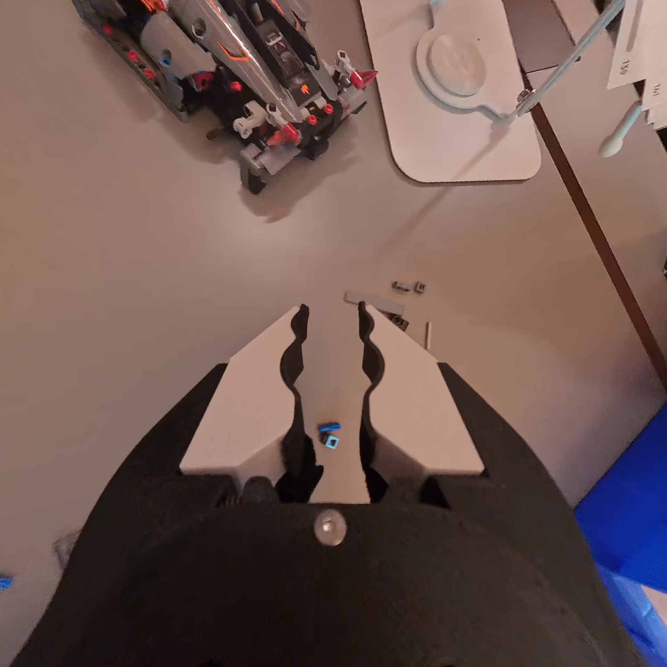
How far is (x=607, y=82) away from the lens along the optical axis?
33.4 cm

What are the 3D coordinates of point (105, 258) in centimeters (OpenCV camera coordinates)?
(-15.6, -5.1, 19.1)

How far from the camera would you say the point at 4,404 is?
168 millimetres

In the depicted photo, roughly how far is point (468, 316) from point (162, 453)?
0.249 meters

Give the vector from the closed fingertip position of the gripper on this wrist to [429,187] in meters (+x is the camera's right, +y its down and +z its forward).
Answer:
(0.089, -0.120, 0.106)

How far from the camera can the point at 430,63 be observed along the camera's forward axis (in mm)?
262

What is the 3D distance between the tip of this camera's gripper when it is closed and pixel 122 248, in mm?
159

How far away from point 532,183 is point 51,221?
0.412 m

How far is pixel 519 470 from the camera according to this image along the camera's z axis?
0.205ft

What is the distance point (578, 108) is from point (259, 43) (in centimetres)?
36.3

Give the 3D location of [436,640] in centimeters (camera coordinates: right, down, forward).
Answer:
(1.4, 4.2, 3.8)

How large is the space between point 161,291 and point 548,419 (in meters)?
0.340

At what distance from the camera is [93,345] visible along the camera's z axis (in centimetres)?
18.3

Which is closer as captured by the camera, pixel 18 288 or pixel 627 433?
pixel 18 288

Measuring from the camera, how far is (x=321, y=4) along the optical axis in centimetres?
25.5

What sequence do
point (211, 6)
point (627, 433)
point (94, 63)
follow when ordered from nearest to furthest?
point (211, 6)
point (94, 63)
point (627, 433)

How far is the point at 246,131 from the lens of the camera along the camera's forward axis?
0.603 ft

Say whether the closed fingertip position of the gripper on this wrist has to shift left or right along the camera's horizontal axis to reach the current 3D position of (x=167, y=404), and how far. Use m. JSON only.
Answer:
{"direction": "left", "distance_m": 0.112}

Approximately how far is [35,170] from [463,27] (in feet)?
1.311

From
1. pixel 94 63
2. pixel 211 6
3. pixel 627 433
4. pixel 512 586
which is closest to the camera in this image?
pixel 512 586

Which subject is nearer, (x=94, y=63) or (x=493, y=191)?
(x=94, y=63)

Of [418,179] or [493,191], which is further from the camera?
[493,191]

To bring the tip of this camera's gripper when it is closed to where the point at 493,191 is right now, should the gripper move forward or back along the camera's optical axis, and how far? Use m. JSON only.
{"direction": "forward", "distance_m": 0.122}

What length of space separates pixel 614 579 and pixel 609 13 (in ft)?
1.220

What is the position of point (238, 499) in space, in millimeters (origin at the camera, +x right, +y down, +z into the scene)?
(-22, 38, 65)

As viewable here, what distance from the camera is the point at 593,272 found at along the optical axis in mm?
291

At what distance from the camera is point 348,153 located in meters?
0.244
